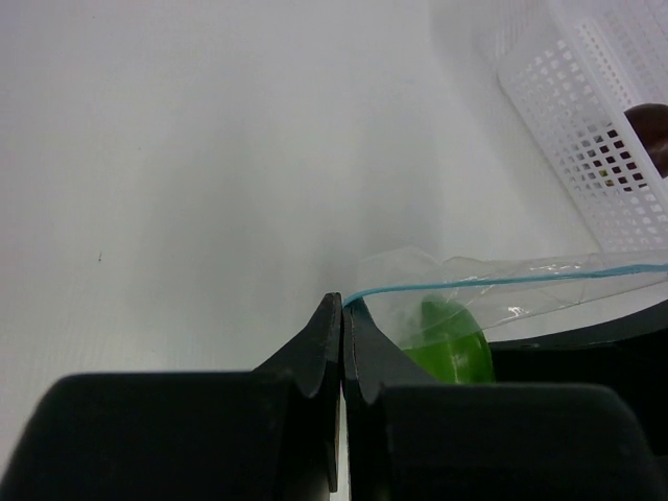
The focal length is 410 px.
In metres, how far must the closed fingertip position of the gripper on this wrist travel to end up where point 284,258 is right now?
0.16

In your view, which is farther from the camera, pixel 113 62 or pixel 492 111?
pixel 492 111

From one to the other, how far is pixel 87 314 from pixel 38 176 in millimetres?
92

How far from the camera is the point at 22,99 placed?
0.26m

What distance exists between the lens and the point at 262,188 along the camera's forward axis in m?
0.30

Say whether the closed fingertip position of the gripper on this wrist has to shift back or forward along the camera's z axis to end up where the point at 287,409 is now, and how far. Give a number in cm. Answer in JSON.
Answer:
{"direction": "back", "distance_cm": 10.9}

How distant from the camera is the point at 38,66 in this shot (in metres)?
0.26

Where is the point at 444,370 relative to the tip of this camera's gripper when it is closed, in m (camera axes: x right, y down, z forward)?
(0.038, 0.025, 0.002)

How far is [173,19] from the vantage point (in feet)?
0.99

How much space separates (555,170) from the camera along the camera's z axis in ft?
1.36

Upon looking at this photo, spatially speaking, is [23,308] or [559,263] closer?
[23,308]

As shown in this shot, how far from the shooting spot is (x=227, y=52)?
312mm

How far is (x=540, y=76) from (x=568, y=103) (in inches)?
1.39

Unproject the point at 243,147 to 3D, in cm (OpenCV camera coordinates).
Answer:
(-7.1, -7.7, 30.4)

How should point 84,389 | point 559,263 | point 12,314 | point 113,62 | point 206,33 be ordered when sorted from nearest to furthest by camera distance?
point 84,389 < point 12,314 < point 113,62 < point 206,33 < point 559,263

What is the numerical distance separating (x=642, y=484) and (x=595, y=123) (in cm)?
38.2

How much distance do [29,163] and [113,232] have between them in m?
0.06

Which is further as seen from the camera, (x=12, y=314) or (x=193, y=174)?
(x=193, y=174)

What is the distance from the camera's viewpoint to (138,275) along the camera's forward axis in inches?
10.38

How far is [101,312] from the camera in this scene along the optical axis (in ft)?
0.83

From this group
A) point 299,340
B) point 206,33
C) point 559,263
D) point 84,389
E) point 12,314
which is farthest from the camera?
point 559,263

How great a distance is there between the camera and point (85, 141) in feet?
0.87

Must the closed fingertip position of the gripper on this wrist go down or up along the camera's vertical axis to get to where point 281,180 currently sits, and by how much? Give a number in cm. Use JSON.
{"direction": "up", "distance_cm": 7.3}

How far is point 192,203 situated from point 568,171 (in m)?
0.35

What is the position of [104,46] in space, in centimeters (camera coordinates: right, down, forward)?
(-16.3, -14.2, 28.0)

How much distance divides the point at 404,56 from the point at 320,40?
0.268 ft

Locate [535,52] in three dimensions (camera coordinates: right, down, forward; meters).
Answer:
(0.169, -0.171, 0.347)
